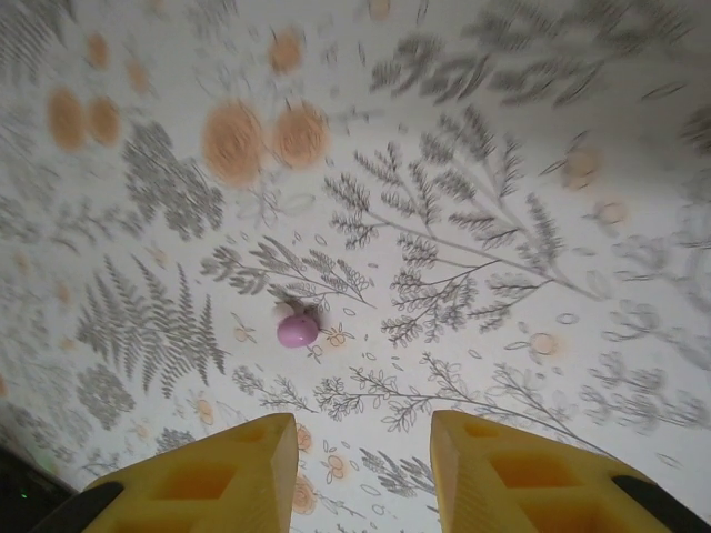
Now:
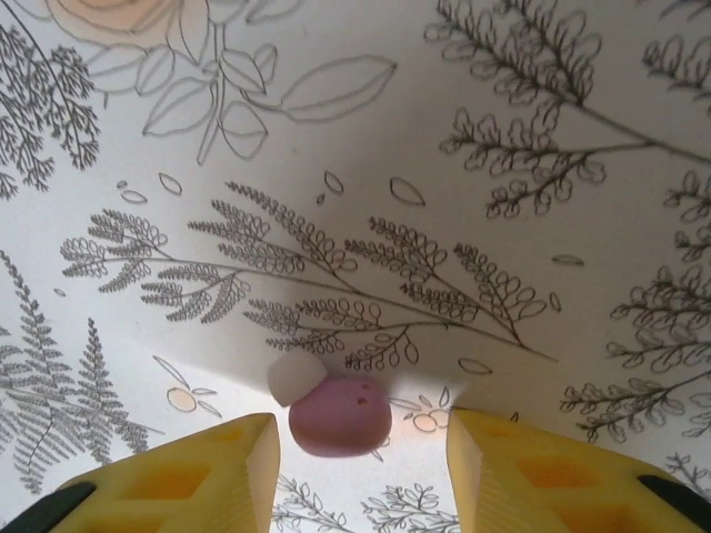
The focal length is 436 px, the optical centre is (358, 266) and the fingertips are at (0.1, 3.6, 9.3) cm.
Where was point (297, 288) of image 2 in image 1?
[286, 278]
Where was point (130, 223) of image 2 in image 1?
[228, 251]
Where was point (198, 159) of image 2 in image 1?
[254, 227]
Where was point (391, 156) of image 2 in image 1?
[315, 226]
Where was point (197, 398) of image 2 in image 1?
[246, 333]
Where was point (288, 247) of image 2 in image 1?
[283, 261]
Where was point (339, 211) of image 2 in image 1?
[299, 247]
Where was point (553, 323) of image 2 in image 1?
[372, 292]
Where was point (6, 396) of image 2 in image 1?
[164, 337]
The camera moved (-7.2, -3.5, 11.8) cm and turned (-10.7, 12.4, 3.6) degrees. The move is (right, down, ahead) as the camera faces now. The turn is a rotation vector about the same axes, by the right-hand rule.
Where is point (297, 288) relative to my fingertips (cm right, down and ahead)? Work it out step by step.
Same point in image 1: (286, 278)
Lens distortion: small
With the camera's turn undone = (286, 278) rotated by (10.7, -12.4, -3.6) degrees = (180, 202)
Disparity in x = 180 - 297 = -117 px
Pixels from centre = 180 - 358 = -178 px
Depth = (focal length * move right - pixels from centre * move ahead) / disparity = (436 * (-7.2) - (-178) * 11.8) / (-117) = (-3139.2 - (-2100.4)) / (-117) = -1038.8 / (-117) = 8.9 cm
Right of the camera = (x - centre x) * depth / focal length = (297 - 358) * 8.9 / 436 = -1.2 cm
Down from the camera = (y - centre y) * depth / focal length = (288 - 266) * 8.9 / 436 = 0.4 cm
Offset = (right, down, depth) - fingertips = (-1.2, 0.4, 8.9) - (0.1, 3.6, 9.3) = (-1.3, -3.2, -0.4) cm
Is that point where the fingertips would close? no
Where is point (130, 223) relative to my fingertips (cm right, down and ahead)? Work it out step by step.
Same point in image 1: (228, 251)
Lens distortion: small
With the camera's turn undone = (228, 251) rotated by (10.7, -12.4, -3.6) degrees = (108, 175)
Disparity in y = 175 - 223 = -48 px
Pixels from centre = 175 - 266 = -91 px
Depth = (focal length * move down - pixels from centre * move ahead) / disparity = (436 * (-3.5) - (-91) * 11.8) / (-48) = (-1526 - (-1073.8)) / (-48) = -452.2 / (-48) = 9.4 cm
Right of the camera = (x - centre x) * depth / focal length = (130 - 358) * 9.4 / 436 = -4.9 cm
Down from the camera = (y - centre y) * depth / focal length = (223 - 266) * 9.4 / 436 = -0.9 cm
Offset = (right, down, depth) - fingertips = (-4.9, -0.9, 9.4) - (0.1, 3.6, 9.3) = (-5.0, -4.5, 0.1) cm
Is that point where the fingertips would close? no
